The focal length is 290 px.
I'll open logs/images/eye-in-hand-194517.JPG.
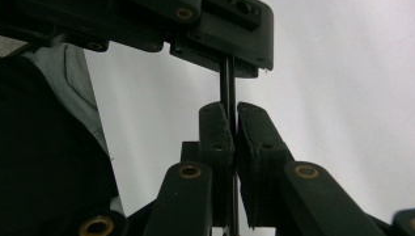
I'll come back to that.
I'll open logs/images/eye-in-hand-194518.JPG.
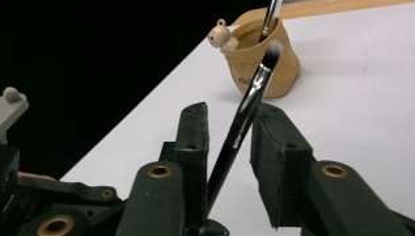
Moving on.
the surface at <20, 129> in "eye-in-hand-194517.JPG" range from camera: 24.5 cm.
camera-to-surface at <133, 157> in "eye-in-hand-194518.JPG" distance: 40.9 cm.
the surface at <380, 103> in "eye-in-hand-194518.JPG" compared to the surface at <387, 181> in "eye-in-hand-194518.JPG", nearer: The surface at <387, 181> in "eye-in-hand-194518.JPG".
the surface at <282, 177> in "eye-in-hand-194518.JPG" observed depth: 7.9 cm.
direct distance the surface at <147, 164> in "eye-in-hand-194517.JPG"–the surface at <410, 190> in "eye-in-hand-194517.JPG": 16.0 cm.
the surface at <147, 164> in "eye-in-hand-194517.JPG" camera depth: 19.4 cm.
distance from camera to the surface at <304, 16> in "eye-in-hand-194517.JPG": 18.1 cm.
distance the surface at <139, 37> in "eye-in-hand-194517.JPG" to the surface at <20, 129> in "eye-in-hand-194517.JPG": 20.7 cm.
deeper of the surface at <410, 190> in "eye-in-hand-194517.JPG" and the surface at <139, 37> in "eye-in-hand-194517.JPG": The surface at <410, 190> in "eye-in-hand-194517.JPG".
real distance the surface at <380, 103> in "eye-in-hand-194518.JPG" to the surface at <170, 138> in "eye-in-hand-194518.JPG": 25.5 cm.
